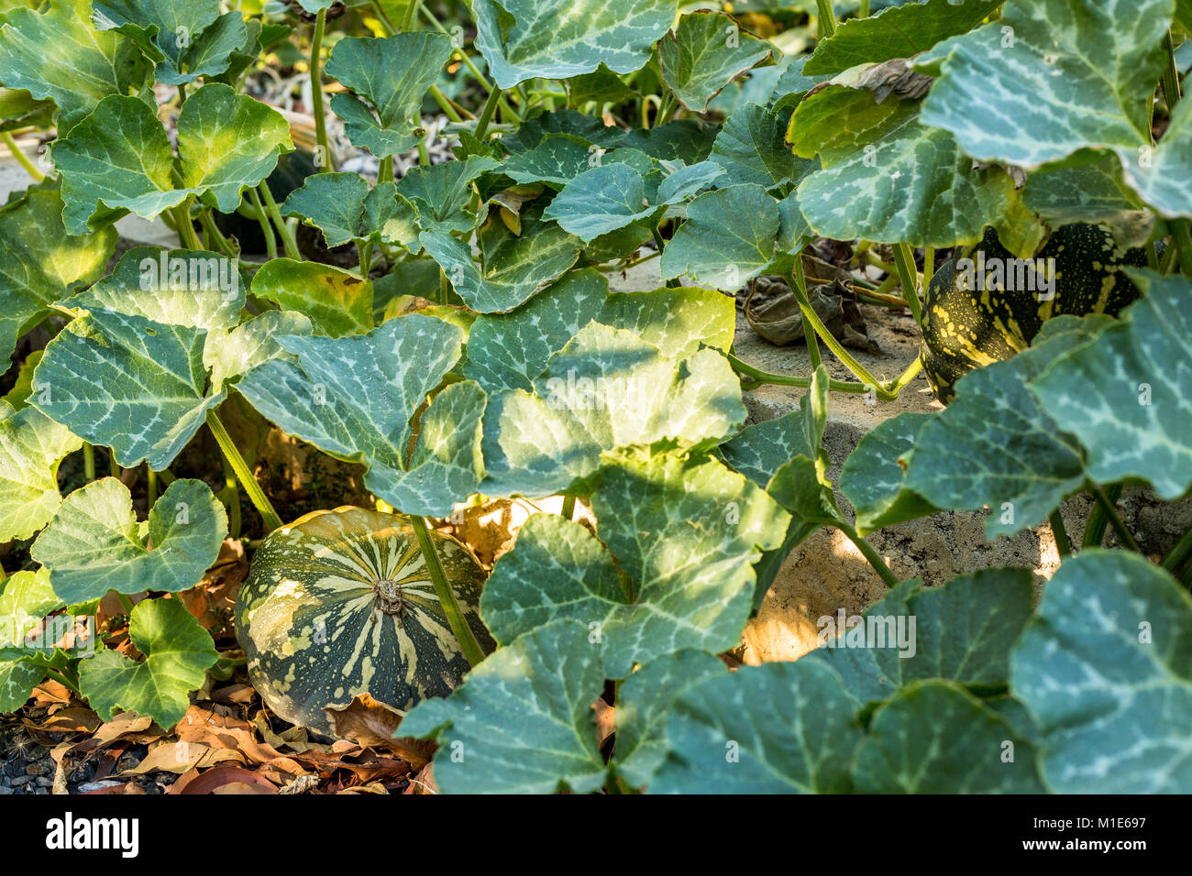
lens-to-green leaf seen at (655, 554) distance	99 cm
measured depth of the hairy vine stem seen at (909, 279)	119 cm
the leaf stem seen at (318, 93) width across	1 cm
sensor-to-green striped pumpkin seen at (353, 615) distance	122 cm
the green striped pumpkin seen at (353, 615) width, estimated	21 cm
